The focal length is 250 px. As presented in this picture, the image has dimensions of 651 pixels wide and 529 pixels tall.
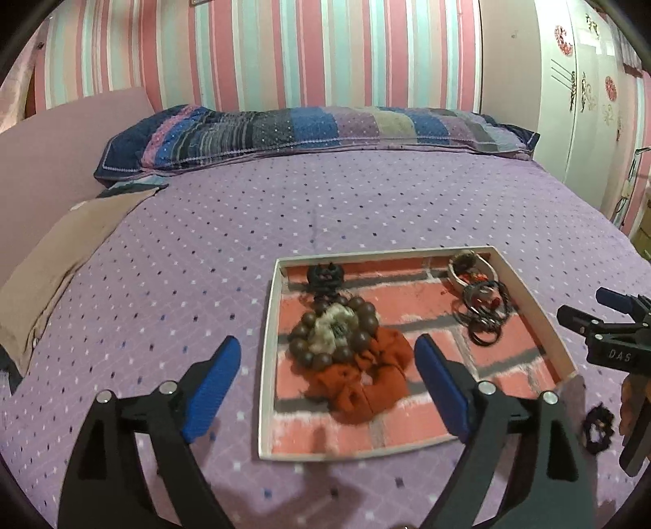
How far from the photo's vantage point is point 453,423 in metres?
0.07

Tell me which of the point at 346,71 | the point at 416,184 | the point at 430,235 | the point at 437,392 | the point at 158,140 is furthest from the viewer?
the point at 346,71

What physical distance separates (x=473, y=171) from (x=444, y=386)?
2.864ft

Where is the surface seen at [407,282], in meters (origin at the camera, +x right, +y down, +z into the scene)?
(0.110, 0.020, 0.328)

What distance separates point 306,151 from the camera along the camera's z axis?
2.813 ft

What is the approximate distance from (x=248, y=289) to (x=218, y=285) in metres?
0.05

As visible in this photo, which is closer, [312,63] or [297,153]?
[297,153]

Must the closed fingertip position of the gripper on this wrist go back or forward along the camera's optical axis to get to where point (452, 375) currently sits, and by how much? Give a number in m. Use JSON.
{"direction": "back", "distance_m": 0.052}

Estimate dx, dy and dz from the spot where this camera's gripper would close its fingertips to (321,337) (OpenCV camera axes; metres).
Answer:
(-0.004, 0.031, 0.097)

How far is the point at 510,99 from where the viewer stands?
96.1 cm

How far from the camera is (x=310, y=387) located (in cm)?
22.1

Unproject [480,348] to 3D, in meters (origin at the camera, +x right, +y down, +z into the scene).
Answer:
(0.176, 0.093, 0.236)

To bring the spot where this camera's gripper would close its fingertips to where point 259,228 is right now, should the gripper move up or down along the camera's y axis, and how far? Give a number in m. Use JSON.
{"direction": "up", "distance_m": 0.108}

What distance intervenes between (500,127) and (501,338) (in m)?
1.49

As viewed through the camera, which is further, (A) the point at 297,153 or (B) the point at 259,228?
(A) the point at 297,153

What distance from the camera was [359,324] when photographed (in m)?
0.23

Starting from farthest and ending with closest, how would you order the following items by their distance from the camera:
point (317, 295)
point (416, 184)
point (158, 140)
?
1. point (158, 140)
2. point (416, 184)
3. point (317, 295)

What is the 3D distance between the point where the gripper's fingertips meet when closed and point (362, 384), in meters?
0.09

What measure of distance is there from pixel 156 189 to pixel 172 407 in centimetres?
87.6

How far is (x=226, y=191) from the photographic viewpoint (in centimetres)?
61.1

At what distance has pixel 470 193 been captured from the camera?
22.15 inches

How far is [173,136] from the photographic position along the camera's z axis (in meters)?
0.86

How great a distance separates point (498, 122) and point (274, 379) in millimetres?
1835

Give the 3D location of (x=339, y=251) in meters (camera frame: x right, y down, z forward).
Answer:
(0.021, -0.024, 0.392)

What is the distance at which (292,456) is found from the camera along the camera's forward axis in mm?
142

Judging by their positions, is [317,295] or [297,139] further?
[297,139]

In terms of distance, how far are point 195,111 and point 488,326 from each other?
62.06 inches
